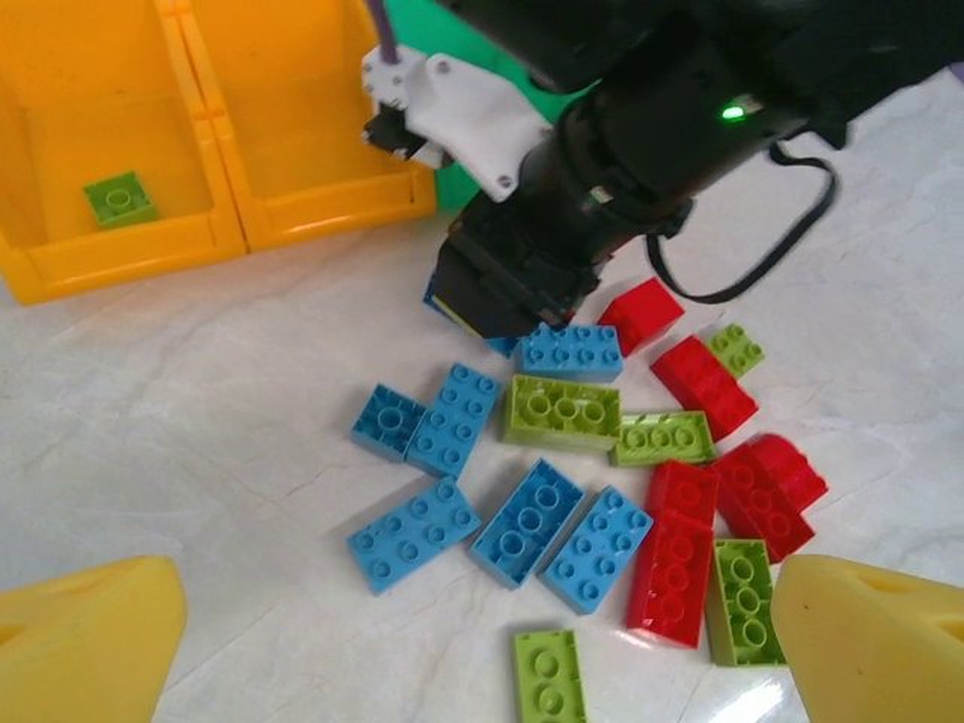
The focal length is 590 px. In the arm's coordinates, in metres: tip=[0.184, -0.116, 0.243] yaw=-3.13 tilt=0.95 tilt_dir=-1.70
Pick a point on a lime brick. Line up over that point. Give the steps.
Lime brick: pixel (550, 678)
Going straight down, the gripper lands at: (391, 647)
Gap right in the picture ≈ 0.078 m
Gap up in the picture ≈ -0.015 m
Picture right, in the arm's axes = (cos(yaw), sin(yaw)) = (cos(-3.13), sin(-3.13)) = (-1.000, -0.012)
Picture up, in the arm's axes = (-sin(yaw), cos(yaw)) = (0.012, -1.000)
Move = gap right · picture right + gap up · picture up = 0.078 · (-1.000, -0.012) + (-0.015) · (0.012, -1.000) = (-0.078, 0.014) m
Target = tip + move = (0.184, -0.116) + (-0.078, 0.014) = (0.106, -0.102) m
Length of the move = √((-0.078)² + 0.014²) = 0.079 m
Lined up to begin with (within 0.02 m)? 0.079 ≥ 0.02, so no
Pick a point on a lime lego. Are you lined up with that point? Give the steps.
Lime lego: pixel (118, 196)
Going straight down, the gripper lands at: (391, 647)
Gap right in the picture ≈ -0.178 m
Gap up in the picture ≈ 0.243 m
Picture right, in the arm's axes = (cos(yaw), sin(yaw)) = (cos(-3.13), sin(-3.13)) = (-1.000, -0.012)
Picture up, in the arm's axes = (-sin(yaw), cos(yaw)) = (0.012, -1.000)
Move = gap right · picture right + gap up · picture up = -0.178 · (-1.000, -0.012) + 0.243 · (0.012, -1.000) = (0.181, -0.241) m
Target = tip + move = (0.184, -0.116) + (0.181, -0.241) = (0.365, -0.357) m
Length of the move = √(0.181² + (-0.241)²) = 0.301 m
Lined up (within 0.02 m)? 0.301 ≥ 0.02, so no
